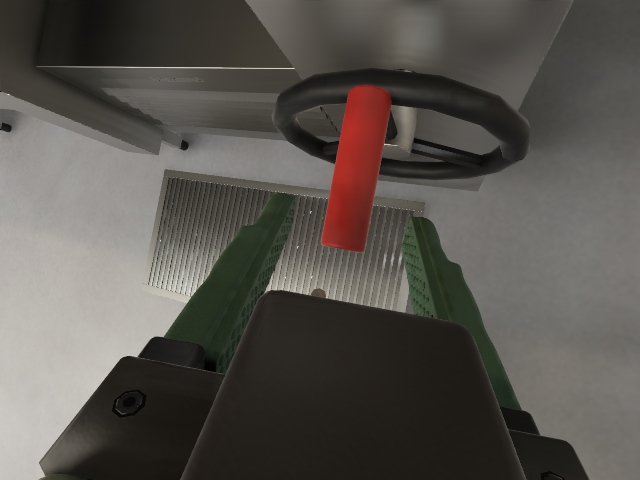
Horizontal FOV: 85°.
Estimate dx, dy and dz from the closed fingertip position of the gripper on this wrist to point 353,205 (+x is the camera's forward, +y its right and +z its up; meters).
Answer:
(0.009, 0.003, 0.008)

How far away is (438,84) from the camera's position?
17.7cm

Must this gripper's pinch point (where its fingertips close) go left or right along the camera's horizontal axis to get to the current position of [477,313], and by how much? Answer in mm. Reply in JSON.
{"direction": "right", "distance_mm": 33}

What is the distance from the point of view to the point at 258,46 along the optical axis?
43.4cm

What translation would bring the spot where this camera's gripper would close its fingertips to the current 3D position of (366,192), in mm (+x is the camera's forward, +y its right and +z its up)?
(11, 10, 15)

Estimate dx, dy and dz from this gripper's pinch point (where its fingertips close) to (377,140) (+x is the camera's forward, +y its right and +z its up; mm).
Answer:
(12, 15, 42)

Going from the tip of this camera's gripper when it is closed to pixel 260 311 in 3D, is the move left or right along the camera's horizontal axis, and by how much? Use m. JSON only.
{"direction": "left", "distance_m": 0.022}

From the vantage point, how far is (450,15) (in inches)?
7.75

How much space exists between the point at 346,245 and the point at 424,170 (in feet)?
0.62

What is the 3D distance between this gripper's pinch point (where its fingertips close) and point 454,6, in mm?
133

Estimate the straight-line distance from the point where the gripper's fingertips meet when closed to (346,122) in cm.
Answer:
5.5

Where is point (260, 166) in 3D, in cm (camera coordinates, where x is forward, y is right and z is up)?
(87.8, -14.9, 18.4)

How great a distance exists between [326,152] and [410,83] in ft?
0.49

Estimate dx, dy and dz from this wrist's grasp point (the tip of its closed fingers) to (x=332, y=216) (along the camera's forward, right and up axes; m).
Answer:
(0.013, -0.008, 0.003)

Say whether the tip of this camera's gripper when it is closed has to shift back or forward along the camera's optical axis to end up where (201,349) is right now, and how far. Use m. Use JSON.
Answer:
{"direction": "back", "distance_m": 0.091}

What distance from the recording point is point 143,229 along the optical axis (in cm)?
98.2

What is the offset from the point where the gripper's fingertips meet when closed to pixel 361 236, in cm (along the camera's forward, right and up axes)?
(1.2, 0.7, -0.7)

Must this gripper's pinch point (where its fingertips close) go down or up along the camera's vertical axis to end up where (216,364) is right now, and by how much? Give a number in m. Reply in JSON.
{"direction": "down", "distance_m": 0.037}

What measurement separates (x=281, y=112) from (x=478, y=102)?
121mm

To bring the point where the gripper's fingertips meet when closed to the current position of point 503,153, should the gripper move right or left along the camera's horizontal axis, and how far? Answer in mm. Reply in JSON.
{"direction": "right", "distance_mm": 109}
